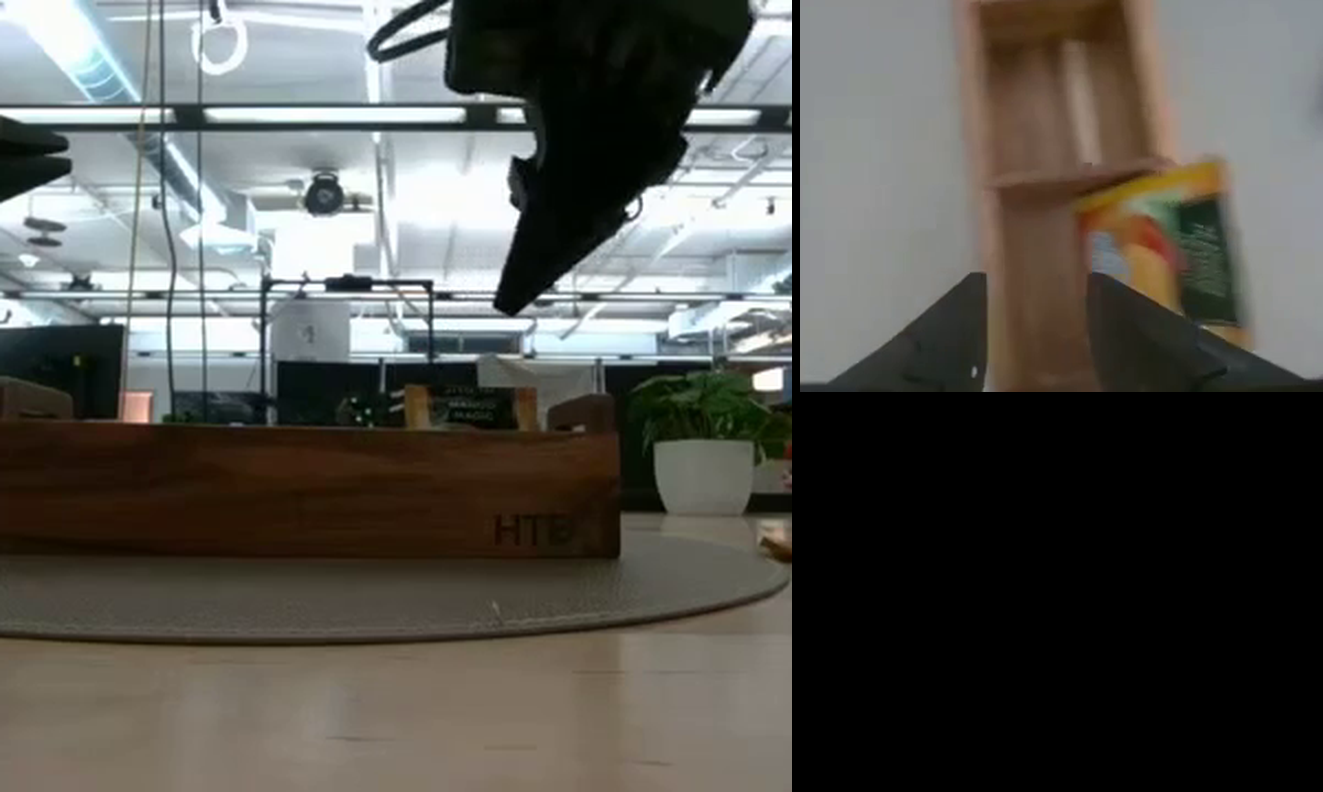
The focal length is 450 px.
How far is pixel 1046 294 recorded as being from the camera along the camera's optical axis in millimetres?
204

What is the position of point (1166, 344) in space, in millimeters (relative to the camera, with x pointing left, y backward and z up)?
(-16, -72, -23)

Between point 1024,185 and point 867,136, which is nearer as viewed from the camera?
point 1024,185

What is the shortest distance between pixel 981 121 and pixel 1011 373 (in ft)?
0.307

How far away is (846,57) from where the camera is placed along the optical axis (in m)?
0.226

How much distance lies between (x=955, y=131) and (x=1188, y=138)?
0.115 metres

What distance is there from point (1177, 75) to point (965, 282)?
18.1 centimetres

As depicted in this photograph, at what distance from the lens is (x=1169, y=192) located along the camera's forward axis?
0.545ft

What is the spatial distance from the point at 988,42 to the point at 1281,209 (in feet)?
0.519

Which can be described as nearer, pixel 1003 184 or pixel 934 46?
pixel 1003 184

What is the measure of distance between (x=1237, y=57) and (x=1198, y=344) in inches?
8.02

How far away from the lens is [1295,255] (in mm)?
223

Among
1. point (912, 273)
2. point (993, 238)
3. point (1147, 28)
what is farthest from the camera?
point (912, 273)

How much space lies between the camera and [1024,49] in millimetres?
218

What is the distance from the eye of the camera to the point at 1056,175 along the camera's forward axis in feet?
0.558

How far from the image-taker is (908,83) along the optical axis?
0.225m

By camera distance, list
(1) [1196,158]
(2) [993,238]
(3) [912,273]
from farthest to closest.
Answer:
(1) [1196,158]
(3) [912,273]
(2) [993,238]

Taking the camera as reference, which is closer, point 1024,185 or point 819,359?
point 1024,185

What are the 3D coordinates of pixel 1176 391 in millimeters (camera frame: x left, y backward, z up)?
(-16, -67, -29)

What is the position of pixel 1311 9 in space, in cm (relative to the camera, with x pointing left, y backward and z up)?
(-12.5, -25.0, 9.4)

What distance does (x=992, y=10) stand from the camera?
187mm

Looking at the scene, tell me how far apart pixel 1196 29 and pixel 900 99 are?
6.08 inches

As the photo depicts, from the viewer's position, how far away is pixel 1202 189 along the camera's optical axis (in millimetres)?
160
